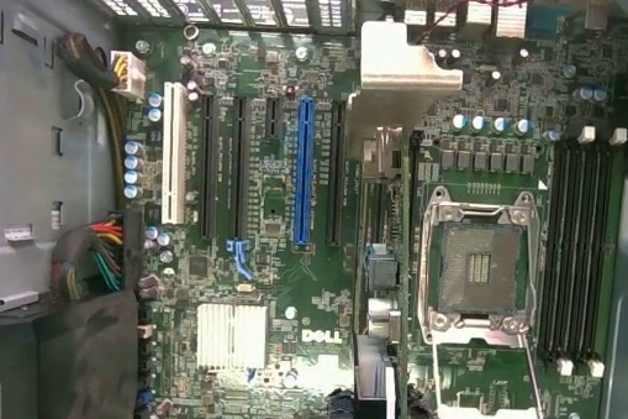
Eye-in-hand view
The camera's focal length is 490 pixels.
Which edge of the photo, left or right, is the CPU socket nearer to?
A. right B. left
A.
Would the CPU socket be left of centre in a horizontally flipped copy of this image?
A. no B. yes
B.
